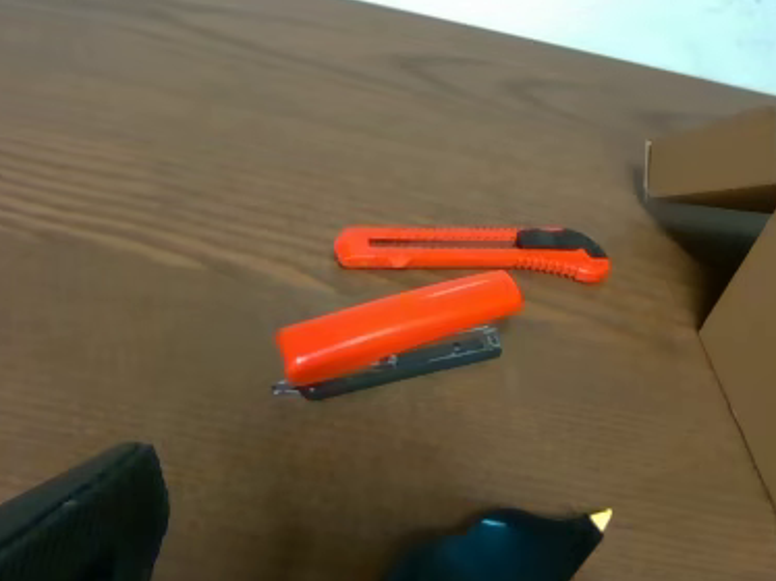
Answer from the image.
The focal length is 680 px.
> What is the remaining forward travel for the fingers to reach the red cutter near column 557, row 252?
The red cutter near column 557, row 252: 0.253 meters.
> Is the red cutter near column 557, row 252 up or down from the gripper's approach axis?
Move down.
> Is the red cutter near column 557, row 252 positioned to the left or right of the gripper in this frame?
Right.
